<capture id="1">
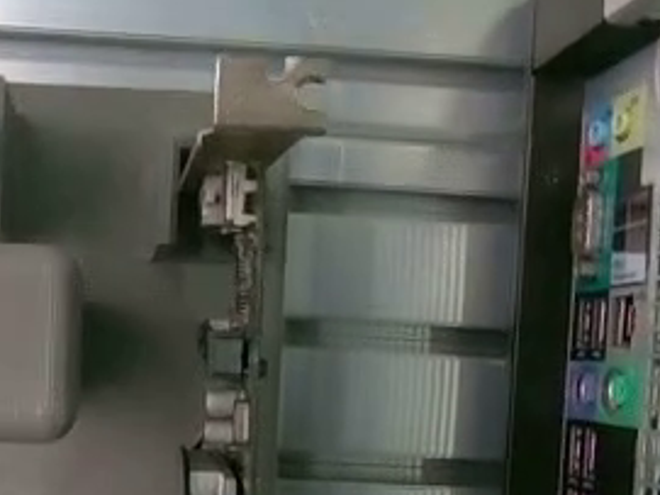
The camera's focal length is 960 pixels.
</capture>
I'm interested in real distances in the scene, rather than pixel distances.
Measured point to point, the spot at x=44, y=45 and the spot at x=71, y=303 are 0.168 m apart.
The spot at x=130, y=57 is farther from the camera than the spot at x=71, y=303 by 0.151 m.
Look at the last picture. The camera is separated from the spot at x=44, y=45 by 0.283 m.
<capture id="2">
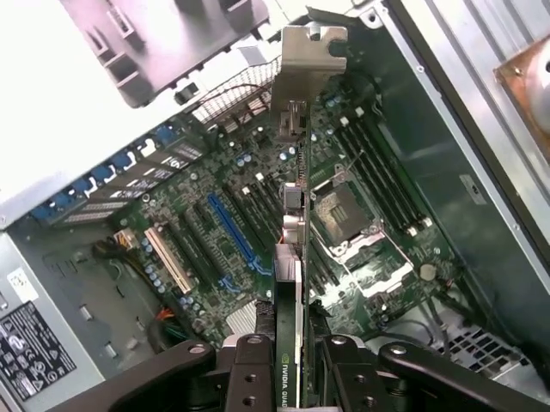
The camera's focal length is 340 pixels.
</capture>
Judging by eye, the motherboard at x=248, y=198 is 0.396 m from the camera.
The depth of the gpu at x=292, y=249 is 0.150 m.
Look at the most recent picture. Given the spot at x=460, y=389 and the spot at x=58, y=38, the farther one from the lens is the spot at x=58, y=38.
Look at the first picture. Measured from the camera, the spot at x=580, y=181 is 0.290 m away.
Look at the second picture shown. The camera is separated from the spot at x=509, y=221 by 0.248 m.
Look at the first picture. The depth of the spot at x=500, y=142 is 0.309 m.
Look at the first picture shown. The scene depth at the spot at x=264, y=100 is 0.164 m.
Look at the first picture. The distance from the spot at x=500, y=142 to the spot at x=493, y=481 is 0.102 m.
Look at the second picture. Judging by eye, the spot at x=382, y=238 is 0.395 m from the camera.
